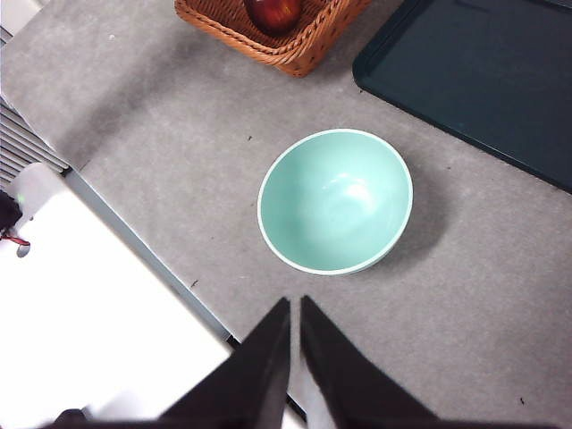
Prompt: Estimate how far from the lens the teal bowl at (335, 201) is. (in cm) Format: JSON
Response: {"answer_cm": 36.0}

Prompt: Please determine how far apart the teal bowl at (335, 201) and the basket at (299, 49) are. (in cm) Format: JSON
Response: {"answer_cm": 14.1}

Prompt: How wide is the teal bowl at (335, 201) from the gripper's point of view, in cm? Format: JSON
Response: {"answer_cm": 12.0}

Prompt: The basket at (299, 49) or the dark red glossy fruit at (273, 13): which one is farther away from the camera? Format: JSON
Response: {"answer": "dark red glossy fruit"}

